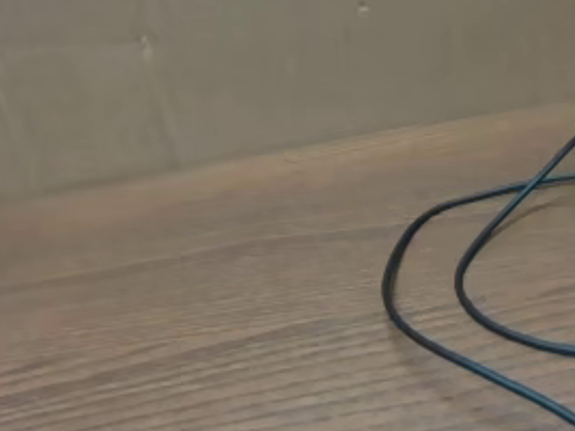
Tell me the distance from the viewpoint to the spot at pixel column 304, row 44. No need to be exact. 60 cm
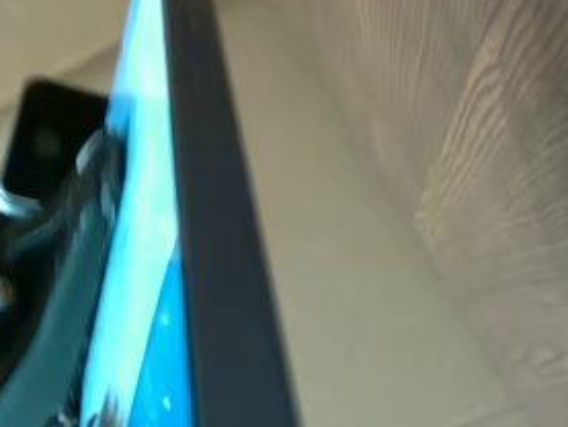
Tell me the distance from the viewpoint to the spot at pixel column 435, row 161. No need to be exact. 53 cm
